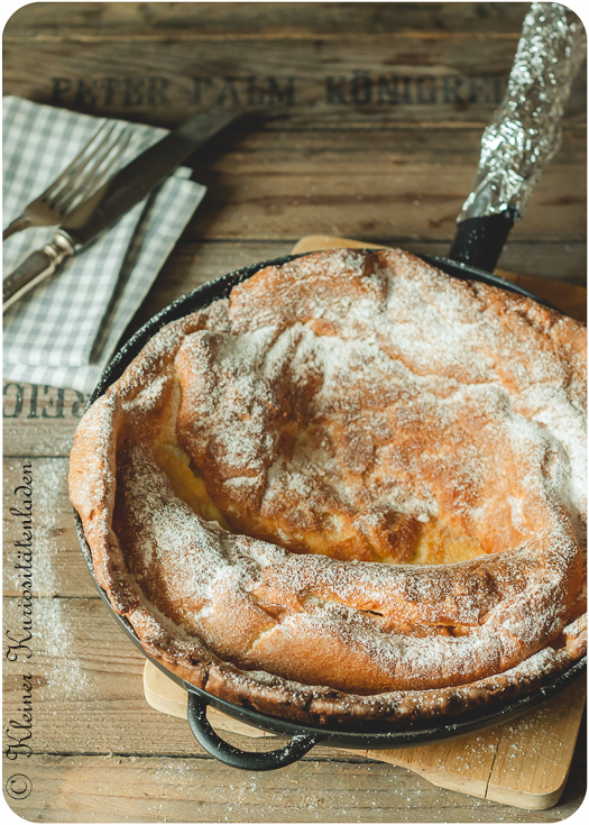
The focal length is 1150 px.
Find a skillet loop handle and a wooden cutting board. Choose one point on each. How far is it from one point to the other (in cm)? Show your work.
Skillet loop handle: pixel (239, 754), depth ≈ 54.5 cm
Wooden cutting board: pixel (476, 755), depth ≈ 61.5 cm
Offset across the image ≈ 12.5 cm
Depth offset = 61.5 - 54.5 = 7.0 cm
Straight-line distance = √(offset across the image² + depth offset²) = √(12.5² + 7.0²) = 14.3 cm
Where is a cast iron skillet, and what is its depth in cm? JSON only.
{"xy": [276, 723], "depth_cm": 54.1}
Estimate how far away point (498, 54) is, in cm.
92.2
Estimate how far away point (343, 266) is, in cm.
66.9
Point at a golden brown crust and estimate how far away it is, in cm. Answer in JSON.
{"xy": [380, 443], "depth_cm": 65.6}
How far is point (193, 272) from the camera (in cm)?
81.5
